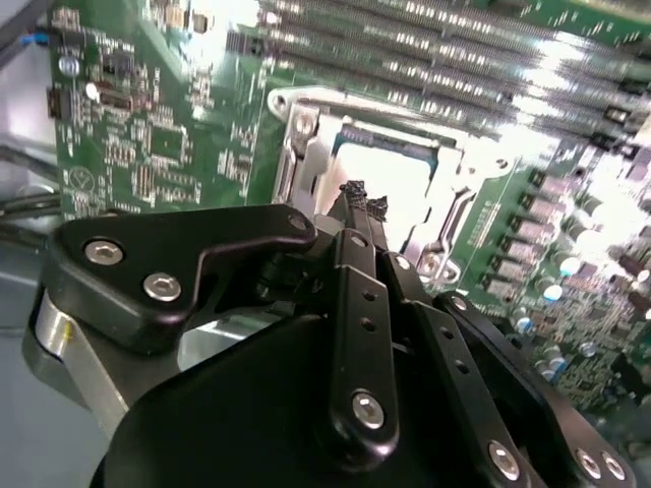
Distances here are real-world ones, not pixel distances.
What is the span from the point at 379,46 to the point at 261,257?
0.095m

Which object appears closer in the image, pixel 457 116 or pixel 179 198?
pixel 457 116

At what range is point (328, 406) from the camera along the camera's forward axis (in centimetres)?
6.1

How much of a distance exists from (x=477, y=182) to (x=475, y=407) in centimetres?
11.3

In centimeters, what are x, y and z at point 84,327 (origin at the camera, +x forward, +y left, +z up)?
(6.9, 4.1, -1.5)

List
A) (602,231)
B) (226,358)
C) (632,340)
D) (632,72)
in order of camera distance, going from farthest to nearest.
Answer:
1. (632,340)
2. (602,231)
3. (632,72)
4. (226,358)

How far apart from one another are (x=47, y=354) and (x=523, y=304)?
0.191 m

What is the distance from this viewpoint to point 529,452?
85 mm

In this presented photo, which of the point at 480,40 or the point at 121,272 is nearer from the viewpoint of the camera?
the point at 121,272

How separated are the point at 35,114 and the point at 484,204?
0.213 meters

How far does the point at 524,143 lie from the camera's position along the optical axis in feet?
0.525

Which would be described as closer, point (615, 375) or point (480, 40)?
point (480, 40)

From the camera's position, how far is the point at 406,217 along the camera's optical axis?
0.564 feet

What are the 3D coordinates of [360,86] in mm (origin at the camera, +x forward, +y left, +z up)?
(155, -14, 60)

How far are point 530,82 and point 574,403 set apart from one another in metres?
0.176

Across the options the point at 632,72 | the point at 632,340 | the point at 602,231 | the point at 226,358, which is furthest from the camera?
the point at 632,340

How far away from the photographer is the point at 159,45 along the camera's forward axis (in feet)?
0.517

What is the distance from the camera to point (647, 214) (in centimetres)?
16.9

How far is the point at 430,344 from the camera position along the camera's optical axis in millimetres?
87

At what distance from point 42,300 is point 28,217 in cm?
17.5

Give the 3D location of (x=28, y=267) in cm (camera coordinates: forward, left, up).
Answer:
(21.8, 16.1, -1.4)

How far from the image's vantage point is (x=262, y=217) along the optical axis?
107mm

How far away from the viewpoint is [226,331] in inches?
8.29
